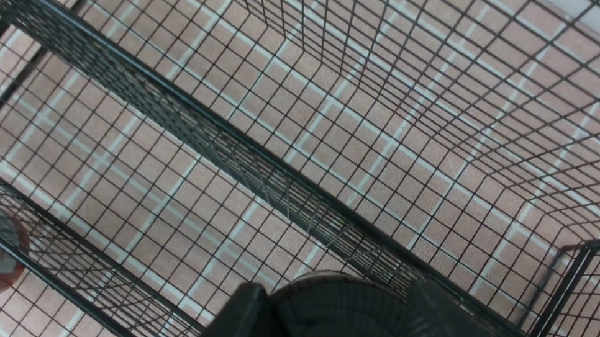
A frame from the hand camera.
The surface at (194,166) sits 376 mm from the camera.
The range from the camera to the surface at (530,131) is 383 mm.
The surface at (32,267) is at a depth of 211 mm.
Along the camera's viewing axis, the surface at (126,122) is 380 mm out.
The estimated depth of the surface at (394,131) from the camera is 382 mm.
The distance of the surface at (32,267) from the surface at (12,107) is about 208 mm.
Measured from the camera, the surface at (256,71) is 388 mm away.
